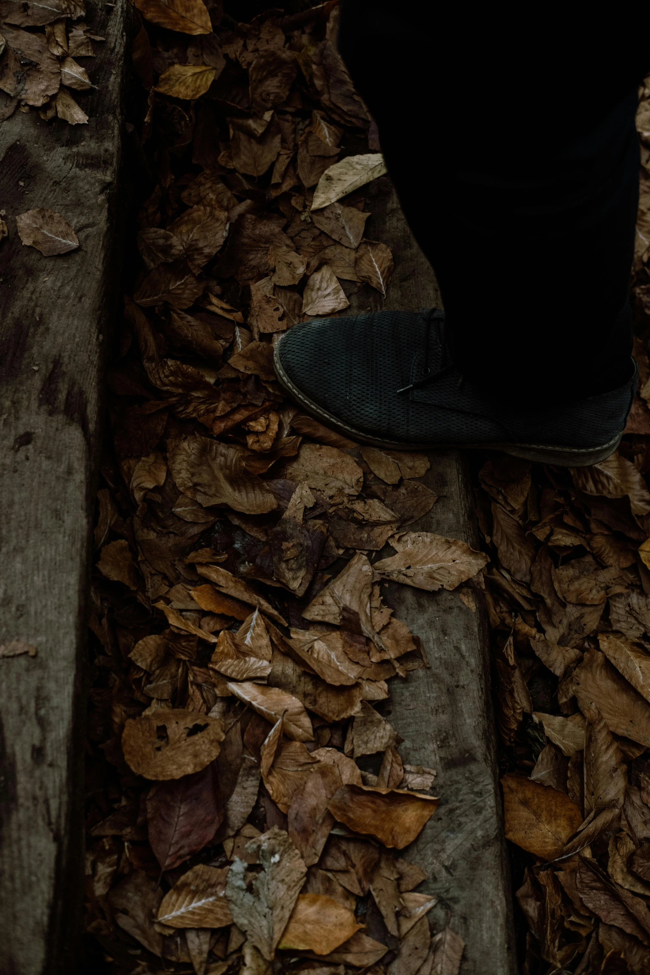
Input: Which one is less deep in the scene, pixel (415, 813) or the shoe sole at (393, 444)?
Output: In the comparison between pixel (415, 813) and the shoe sole at (393, 444), the closer to the camera is pixel (415, 813).
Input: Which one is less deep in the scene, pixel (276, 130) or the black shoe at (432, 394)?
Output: In the comparison between pixel (276, 130) and the black shoe at (432, 394), the closer to the camera is the black shoe at (432, 394).
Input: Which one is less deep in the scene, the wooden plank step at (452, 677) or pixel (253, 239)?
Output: In the comparison between the wooden plank step at (452, 677) and pixel (253, 239), the closer to the camera is the wooden plank step at (452, 677).
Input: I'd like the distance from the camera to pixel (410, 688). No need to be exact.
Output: From the lens, pixel (410, 688) is about 639 mm away.
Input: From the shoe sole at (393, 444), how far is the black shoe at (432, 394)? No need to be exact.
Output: The direct distance between the shoe sole at (393, 444) and the black shoe at (432, 394) works out to 58 mm.
